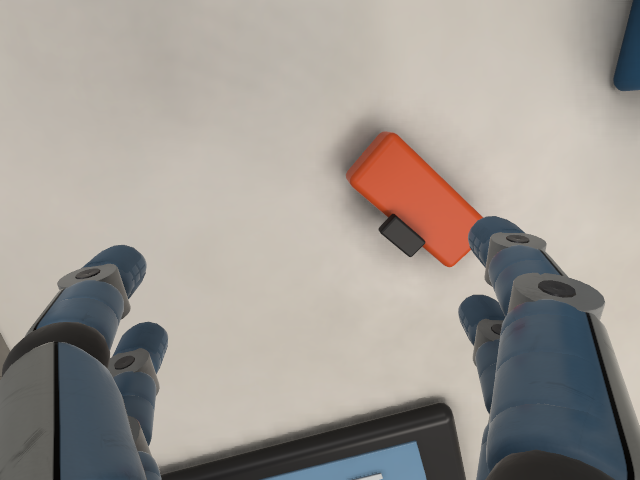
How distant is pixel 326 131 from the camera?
0.252m

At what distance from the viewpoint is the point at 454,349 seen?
1.117ft

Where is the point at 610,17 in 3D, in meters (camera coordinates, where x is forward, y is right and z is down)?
(0.232, 0.217, -0.166)

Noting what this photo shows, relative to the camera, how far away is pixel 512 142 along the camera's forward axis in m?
0.262

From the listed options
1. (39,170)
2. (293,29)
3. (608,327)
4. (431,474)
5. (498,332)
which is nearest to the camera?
(498,332)

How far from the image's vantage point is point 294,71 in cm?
23.5

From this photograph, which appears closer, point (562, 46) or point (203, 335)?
point (562, 46)

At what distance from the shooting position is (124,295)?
105 mm

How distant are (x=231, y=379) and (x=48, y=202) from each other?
0.790 ft

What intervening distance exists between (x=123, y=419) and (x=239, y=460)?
0.394 meters

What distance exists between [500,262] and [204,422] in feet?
1.273

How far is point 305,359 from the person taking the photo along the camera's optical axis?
1.102 ft

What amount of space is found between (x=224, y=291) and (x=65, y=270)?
144 mm

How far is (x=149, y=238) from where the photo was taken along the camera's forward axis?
27.8 centimetres

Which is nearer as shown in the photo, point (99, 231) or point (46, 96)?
point (46, 96)

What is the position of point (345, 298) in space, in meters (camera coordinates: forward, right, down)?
(0.310, 0.026, 0.059)

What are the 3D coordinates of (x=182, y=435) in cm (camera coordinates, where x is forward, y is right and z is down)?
(36.9, -16.4, 23.2)

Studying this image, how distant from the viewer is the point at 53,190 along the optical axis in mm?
259

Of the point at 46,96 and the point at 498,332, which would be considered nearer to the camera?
the point at 498,332

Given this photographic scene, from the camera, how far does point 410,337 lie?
33.2cm

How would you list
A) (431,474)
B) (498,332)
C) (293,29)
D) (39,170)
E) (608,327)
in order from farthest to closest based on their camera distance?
1. (431,474)
2. (608,327)
3. (39,170)
4. (293,29)
5. (498,332)

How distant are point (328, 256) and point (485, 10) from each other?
225 mm

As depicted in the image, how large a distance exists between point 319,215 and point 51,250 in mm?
242
